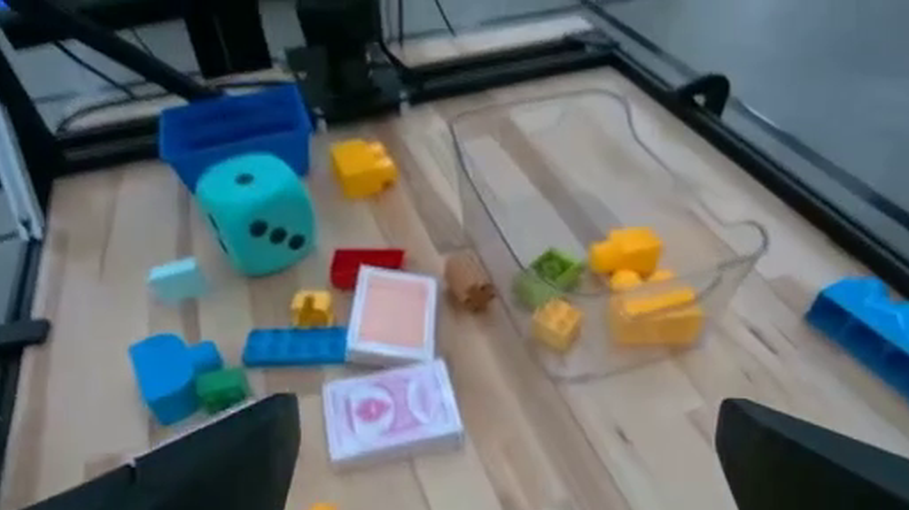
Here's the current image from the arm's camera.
Based on the photo, which is closer to the gripper's fingertips: the teal die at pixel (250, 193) or the green brick at pixel (222, 386)?
Answer: the green brick
Which way in the image, up or down, should the robot move the teal die to put it at the yellow brick at pixel (557, 319)?
Answer: down
is the robot's hand on the left or right of the yellow brick at pixel (557, 319) in this shot?
Answer: left
